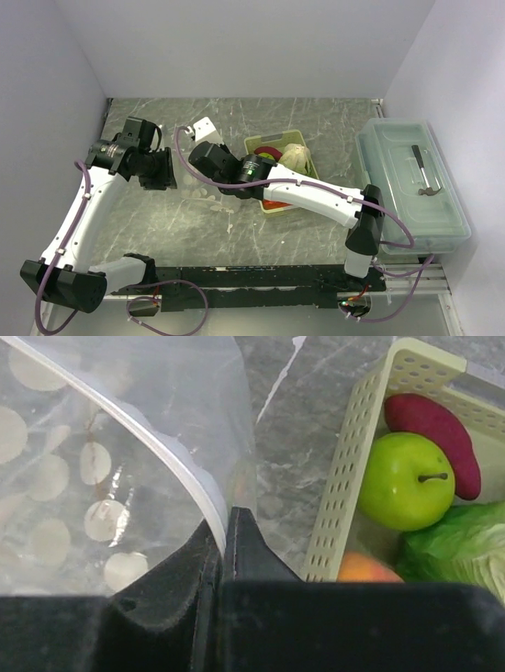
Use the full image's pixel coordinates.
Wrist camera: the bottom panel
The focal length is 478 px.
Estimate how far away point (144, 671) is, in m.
0.045
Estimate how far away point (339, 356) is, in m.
0.436
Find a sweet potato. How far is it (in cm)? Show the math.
Position in the image: (435, 428)
Edge pixels: (394, 395), (481, 480)
Apparent span = sqrt((481 - 394)**2 + (480 - 395)**2) = 122 px
Physical span ~ 10.5 cm
Depth = focal length * physical span / apparent span = 478 * 10.5 / 122 = 41.1 cm
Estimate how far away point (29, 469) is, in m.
0.356
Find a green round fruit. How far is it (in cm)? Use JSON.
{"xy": [404, 481], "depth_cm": 35.5}
